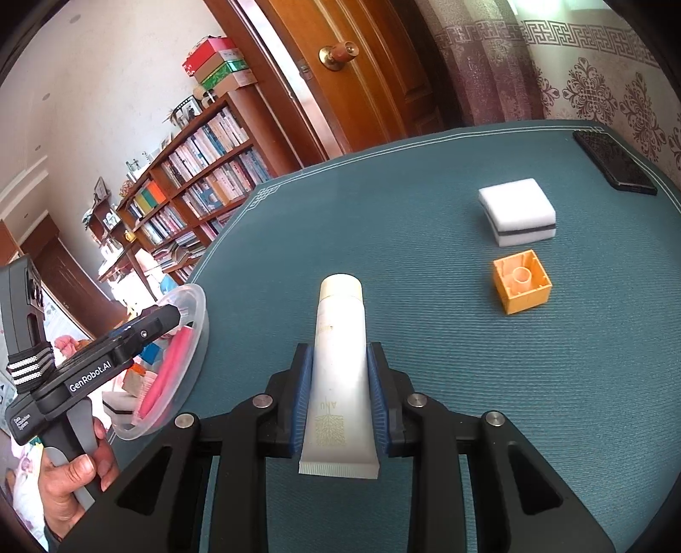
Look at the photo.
### What's the range from the camera to the point at (237, 118)?
~90.5 centimeters

### Determine whether the point at (279, 394) is positioned at a distance of less than 10 centimeters from the camera. (Y/N)
Y

### How far does the camera sit from the point at (282, 249)?
~32.7 centimeters

